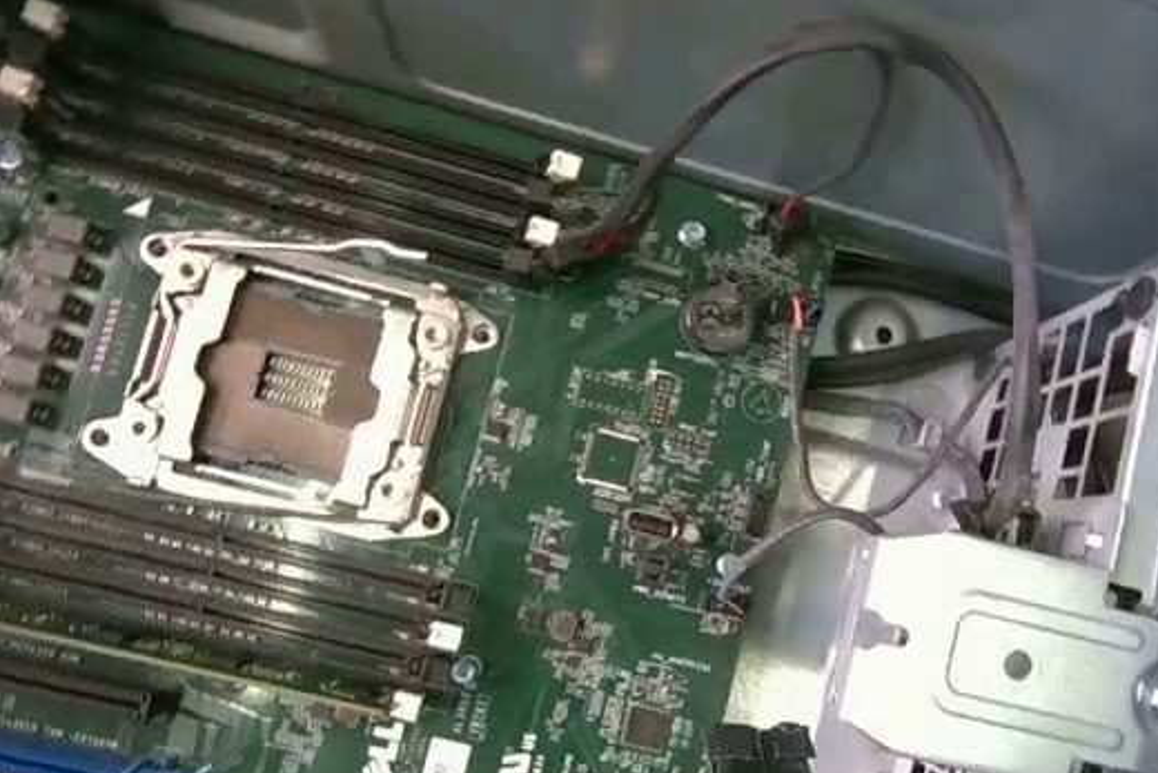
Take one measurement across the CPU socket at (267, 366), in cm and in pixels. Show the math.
Real size ~ 8.3 cm
Edges: (146, 335), (440, 411)
Apparent size = sqrt((440 - 146)**2 + (411 - 335)**2) = 304 px
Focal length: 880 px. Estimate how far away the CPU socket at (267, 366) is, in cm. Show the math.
Distance = focal length * real size / apparent size = 880 * 8.3 / 304 = 24.0 cm
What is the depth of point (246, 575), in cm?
24.4
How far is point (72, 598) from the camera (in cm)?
23.9
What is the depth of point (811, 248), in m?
0.272
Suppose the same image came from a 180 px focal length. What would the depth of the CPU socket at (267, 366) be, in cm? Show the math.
Distance = focal length * real size / apparent size = 180 * 8.3 / 304 = 4.9 cm
